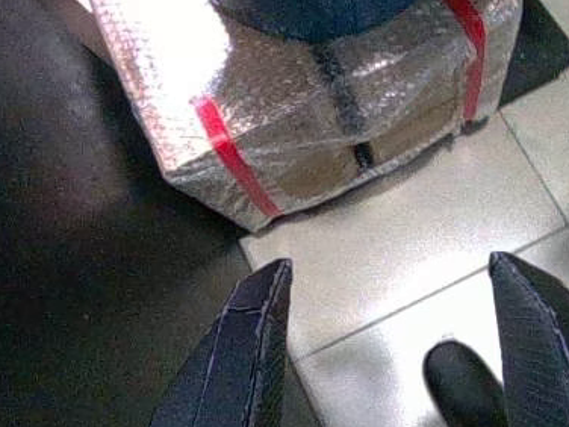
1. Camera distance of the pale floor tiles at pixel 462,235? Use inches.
roughly 27.2 in
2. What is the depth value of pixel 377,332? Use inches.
roughly 27.1 in
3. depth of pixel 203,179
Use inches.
roughly 20.4 in
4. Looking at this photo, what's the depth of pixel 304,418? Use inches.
roughly 24.9 in
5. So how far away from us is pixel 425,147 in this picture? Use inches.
roughly 28.2 in
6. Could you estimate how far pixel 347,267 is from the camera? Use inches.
roughly 27.9 in
